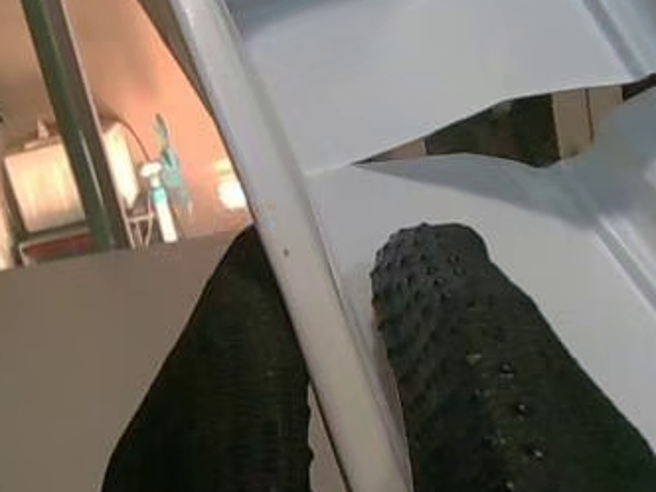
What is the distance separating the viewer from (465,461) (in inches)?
2.52

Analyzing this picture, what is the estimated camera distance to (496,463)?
0.201 feet

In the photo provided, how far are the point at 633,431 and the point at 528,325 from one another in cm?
1.2

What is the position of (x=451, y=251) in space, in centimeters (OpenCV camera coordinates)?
(1.2, 0.1, 8.1)

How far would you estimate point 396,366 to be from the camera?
7.8 centimetres

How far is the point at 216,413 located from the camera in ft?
0.212

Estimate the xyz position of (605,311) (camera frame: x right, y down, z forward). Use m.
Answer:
(0.049, 0.011, 0.143)

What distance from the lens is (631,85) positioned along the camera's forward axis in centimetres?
15.9

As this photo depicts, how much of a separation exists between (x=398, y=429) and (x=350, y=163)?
64mm

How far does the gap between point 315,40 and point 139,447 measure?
88 mm

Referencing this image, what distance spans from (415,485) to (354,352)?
0.53 inches

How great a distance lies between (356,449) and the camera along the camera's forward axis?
0.074 meters

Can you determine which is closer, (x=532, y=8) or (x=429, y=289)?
(x=429, y=289)

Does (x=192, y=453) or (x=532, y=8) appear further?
(x=532, y=8)

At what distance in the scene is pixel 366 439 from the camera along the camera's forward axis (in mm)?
75

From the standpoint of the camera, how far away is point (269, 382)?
68mm

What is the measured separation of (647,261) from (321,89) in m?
0.070

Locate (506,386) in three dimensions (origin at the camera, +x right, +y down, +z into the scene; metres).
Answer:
(0.014, 0.011, 0.065)

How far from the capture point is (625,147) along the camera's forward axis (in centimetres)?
15.5

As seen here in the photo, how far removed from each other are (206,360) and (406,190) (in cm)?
7.3
